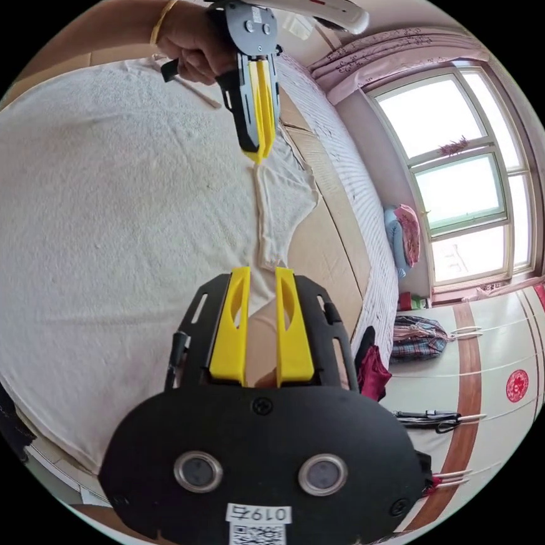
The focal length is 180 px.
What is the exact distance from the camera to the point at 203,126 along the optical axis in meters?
0.307

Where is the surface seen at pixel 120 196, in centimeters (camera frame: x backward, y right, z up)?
(-18.8, -22.9, 11.6)

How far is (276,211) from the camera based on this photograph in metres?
0.434

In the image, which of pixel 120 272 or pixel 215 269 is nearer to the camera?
pixel 120 272

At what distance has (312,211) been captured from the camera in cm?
60.0

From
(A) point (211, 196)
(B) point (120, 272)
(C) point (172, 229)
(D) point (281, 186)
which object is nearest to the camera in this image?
(B) point (120, 272)

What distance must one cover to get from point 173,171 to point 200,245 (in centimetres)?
14.8

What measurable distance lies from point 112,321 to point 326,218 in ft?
2.376

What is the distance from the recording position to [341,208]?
836 mm

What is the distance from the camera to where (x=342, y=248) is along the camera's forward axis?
0.747m

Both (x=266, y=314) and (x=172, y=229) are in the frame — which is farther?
(x=266, y=314)

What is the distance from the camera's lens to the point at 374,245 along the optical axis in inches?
54.41

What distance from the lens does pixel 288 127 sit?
24.32 inches

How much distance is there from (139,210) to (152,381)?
25.6cm

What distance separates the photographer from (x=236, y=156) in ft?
1.207

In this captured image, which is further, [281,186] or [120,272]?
[281,186]

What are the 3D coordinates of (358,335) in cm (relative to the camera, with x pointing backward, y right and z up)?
(-81.9, 44.9, -32.3)

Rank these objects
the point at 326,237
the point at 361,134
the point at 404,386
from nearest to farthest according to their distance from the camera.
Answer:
1. the point at 326,237
2. the point at 404,386
3. the point at 361,134

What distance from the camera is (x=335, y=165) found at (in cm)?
106.0

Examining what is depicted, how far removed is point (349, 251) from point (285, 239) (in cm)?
50.2

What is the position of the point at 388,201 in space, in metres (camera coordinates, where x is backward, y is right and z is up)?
(-2.292, 1.828, 1.101)

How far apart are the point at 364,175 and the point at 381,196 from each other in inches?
29.31

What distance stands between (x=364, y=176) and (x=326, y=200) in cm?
163.7
